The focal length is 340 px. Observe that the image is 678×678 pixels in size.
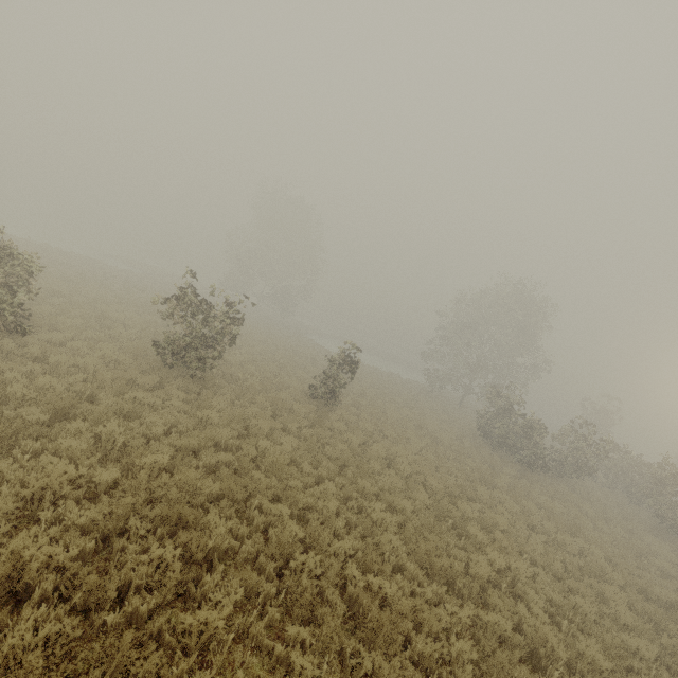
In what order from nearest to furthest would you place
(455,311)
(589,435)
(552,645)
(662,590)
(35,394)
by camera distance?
(552,645)
(35,394)
(662,590)
(589,435)
(455,311)

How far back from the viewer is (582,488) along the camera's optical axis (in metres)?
20.0

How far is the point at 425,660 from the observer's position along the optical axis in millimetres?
5383

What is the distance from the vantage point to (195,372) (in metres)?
12.4

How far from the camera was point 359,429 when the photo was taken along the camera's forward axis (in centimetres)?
1543

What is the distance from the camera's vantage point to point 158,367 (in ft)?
42.6

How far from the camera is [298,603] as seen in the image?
536 centimetres

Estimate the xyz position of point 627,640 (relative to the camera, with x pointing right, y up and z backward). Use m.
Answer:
(6.48, -6.77, -7.61)

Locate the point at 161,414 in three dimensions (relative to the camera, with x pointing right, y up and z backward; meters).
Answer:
(-4.90, -2.09, -9.37)

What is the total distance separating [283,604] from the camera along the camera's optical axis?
5586 millimetres

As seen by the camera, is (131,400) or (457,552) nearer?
(457,552)

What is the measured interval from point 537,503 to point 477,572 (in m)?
9.26

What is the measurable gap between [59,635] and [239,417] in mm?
6889

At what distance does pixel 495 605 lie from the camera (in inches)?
285

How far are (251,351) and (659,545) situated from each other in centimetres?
2371

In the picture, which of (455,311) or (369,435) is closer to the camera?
(369,435)

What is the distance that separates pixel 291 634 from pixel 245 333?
25544 millimetres

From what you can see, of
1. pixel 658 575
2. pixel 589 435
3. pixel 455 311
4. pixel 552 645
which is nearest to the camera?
pixel 552 645

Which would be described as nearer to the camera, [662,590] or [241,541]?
[241,541]

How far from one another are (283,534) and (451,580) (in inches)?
159

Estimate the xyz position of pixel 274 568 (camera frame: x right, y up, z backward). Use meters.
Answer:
(-1.13, -4.04, -5.96)

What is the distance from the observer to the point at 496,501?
13.3 meters
